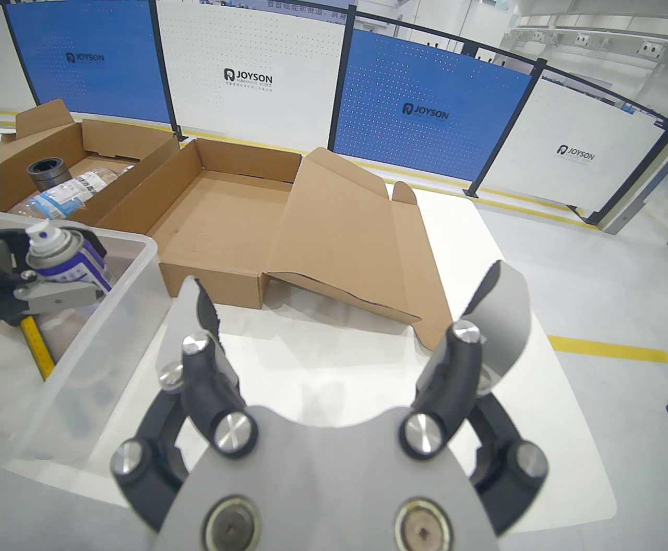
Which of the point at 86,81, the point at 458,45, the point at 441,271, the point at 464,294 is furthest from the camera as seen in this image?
the point at 86,81

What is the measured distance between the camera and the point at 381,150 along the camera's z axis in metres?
2.392

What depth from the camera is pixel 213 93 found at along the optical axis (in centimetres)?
213.3

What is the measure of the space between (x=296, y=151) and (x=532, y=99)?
2077 mm

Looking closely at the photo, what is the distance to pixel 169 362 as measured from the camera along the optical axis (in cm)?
7.9

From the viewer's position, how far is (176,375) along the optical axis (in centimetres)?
7.5

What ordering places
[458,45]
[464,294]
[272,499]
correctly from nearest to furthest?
[272,499] → [464,294] → [458,45]

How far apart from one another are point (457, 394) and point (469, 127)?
2.692 meters

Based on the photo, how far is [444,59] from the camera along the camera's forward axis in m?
1.823

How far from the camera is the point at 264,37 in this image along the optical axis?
182.4 centimetres

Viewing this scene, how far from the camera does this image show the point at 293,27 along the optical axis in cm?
176.8

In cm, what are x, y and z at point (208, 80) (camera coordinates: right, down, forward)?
(-107.4, -159.1, 205.4)

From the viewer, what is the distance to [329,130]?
229.0cm

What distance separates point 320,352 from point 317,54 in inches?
93.19

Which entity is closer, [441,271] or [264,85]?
[441,271]

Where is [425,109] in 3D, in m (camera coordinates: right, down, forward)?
(0.790, -1.332, 2.089)

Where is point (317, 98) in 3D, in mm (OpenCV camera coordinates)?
(-135, -1433, 2112)

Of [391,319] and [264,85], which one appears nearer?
[391,319]

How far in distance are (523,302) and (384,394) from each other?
0.235 metres

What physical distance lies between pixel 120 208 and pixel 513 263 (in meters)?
2.195

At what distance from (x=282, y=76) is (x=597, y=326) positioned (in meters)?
2.931

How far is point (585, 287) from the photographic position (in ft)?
5.712

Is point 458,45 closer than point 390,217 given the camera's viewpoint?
No
